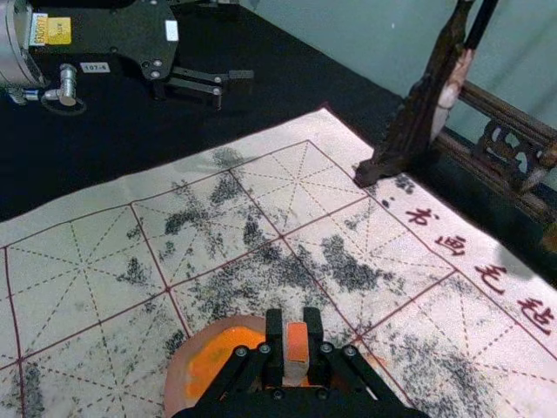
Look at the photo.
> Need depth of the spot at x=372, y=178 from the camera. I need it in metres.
About 0.324 metres from the camera.
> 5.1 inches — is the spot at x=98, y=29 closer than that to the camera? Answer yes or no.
No
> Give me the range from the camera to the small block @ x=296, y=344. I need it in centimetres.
14.6 centimetres, roughly.
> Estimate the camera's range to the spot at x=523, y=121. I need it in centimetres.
Estimated at 22.4 centimetres.
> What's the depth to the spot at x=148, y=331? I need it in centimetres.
23.1 centimetres.
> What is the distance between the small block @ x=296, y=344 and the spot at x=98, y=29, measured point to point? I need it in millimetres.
Around 241 millimetres, point to point.
